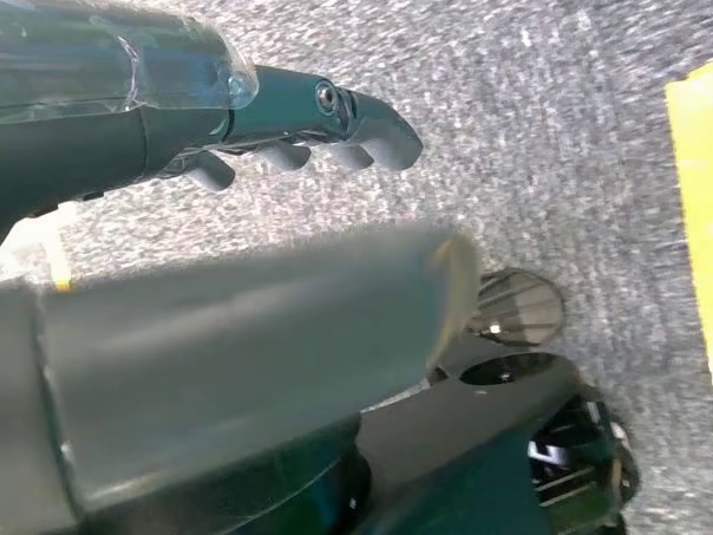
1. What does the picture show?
Dark robotic hand parts, one with clear plastic wrapped around it, are seen close up above a speckled grey surface, with a clear ribbed object and a bright yellow strip nearby.
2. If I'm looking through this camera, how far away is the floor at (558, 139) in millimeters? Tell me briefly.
Somewhere near 592 millimetres.
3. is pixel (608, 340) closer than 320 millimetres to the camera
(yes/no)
No.
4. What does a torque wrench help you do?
It helps you tighten a bolt or nut to a chosen torque.
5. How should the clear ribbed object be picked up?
Grip it gently around its sides, since it may be fragile or slippery.
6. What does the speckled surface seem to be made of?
It looks like woven or tufted carpet fibre.
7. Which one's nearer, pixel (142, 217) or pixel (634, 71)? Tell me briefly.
pixel (634, 71)
